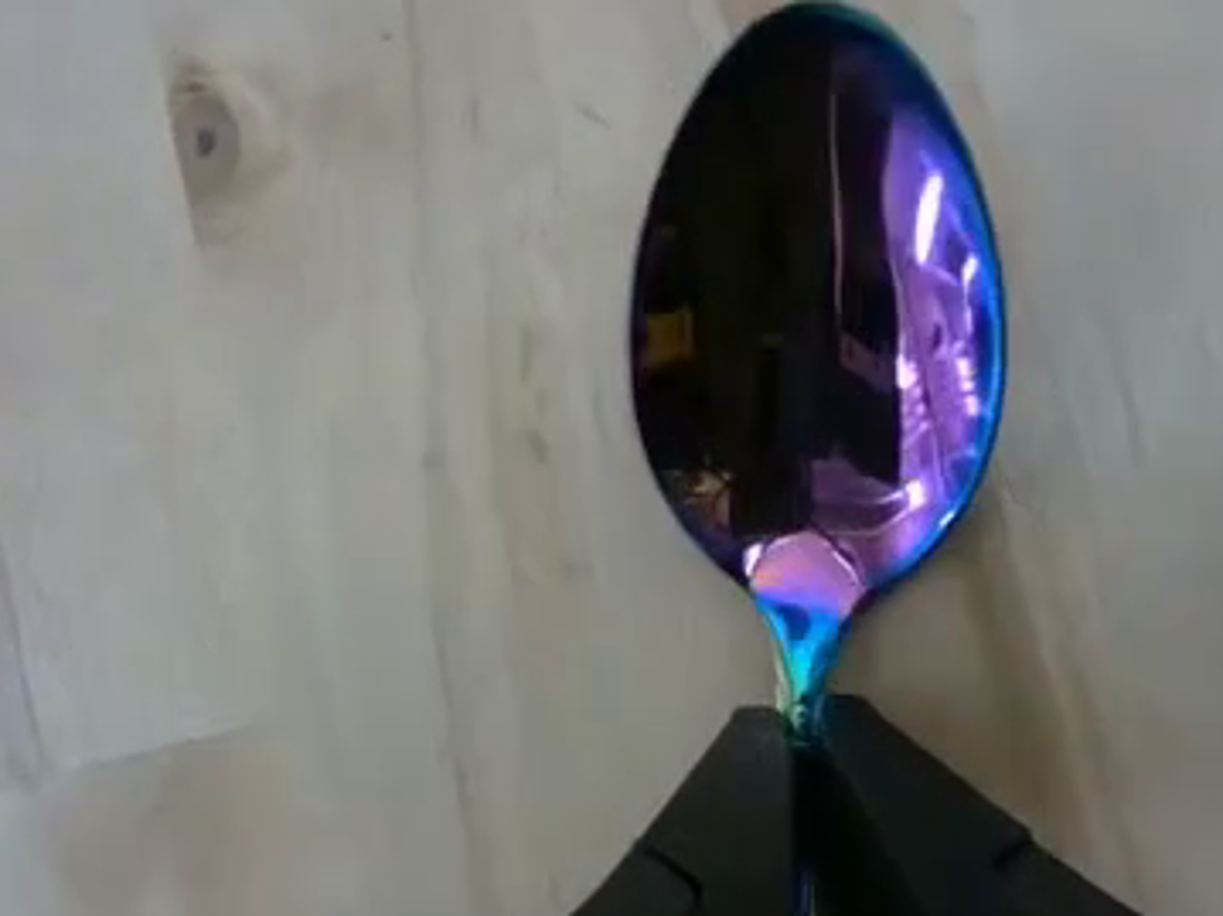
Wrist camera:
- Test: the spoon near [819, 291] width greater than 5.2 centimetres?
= no
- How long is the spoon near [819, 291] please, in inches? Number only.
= 2.6
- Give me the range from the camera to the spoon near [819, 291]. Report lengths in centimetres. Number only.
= 10.4
